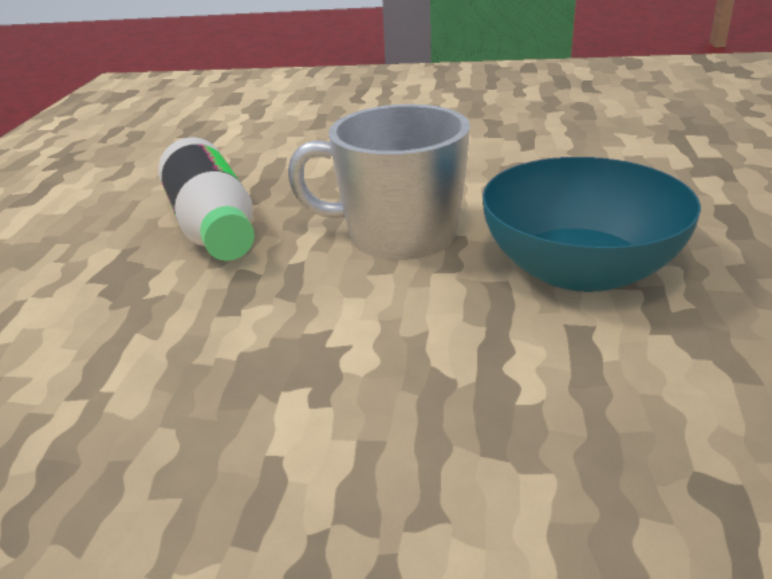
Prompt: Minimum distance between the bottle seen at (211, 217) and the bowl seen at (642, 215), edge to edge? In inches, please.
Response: 5.3

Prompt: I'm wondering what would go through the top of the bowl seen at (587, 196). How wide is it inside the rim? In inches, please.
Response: 4.3

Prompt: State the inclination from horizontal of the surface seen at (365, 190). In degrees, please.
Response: 84

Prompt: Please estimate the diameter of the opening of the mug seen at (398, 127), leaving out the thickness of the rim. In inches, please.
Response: 2.9

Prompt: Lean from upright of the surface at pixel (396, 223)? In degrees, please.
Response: 7

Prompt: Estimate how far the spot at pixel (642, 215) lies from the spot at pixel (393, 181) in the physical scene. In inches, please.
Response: 5.9

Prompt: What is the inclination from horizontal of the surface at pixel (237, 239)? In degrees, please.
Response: 90

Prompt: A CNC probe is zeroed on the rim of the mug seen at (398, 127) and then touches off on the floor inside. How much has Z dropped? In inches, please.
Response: 2.7

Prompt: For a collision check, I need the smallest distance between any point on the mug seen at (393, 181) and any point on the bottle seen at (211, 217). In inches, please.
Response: 1.1

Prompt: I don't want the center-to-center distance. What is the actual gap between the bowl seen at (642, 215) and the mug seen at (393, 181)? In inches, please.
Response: 0.6

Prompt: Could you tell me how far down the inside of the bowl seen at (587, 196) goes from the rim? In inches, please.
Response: 1.5

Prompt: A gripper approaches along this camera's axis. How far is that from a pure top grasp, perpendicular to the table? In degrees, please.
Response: 57

